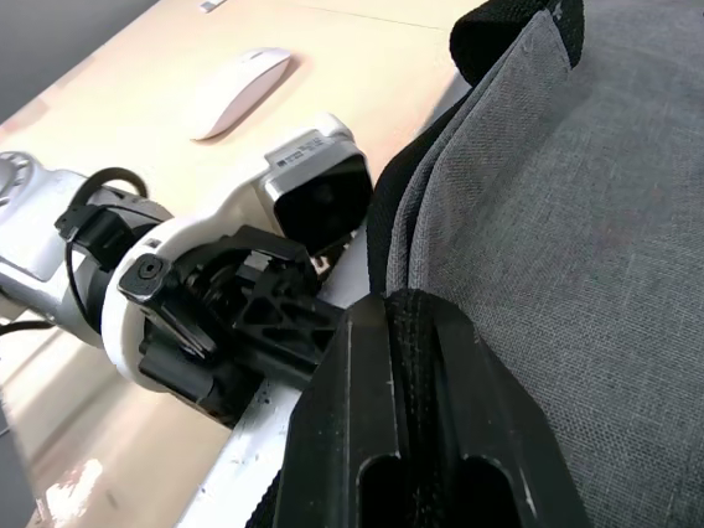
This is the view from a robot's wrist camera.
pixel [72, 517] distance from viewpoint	0.216 m
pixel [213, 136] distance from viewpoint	0.379 m
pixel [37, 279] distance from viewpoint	0.190 m
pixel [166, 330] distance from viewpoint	0.149 m
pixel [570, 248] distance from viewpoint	0.118 m
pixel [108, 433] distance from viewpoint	0.238 m
